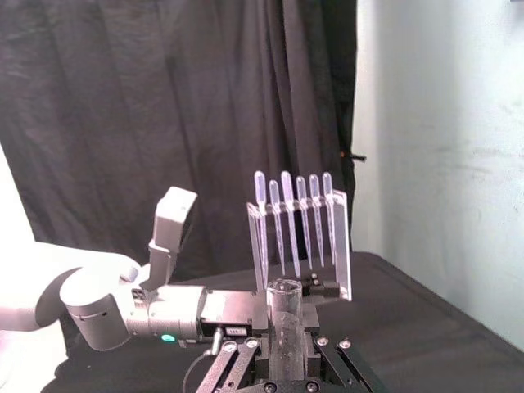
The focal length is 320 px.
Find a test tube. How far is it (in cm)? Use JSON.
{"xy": [284, 292], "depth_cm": 15.4}
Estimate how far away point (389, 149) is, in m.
1.15
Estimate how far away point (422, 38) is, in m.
0.89
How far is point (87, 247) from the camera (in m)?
1.30
